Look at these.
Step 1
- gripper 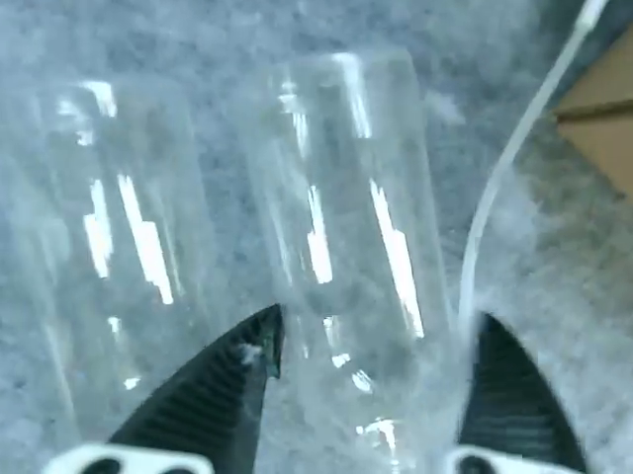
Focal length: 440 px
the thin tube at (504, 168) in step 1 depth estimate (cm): 12.3
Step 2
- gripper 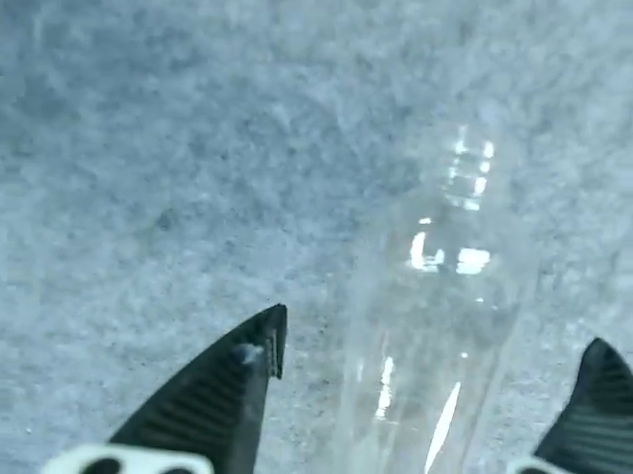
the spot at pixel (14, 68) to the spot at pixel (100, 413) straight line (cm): 12.0
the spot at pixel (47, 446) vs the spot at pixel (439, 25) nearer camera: spot at pixel (439, 25)
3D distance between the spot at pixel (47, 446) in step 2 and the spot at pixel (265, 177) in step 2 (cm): 14.5
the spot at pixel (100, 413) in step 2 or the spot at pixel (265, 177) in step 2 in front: spot at pixel (265, 177) in step 2
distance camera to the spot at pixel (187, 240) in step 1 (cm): 12.7
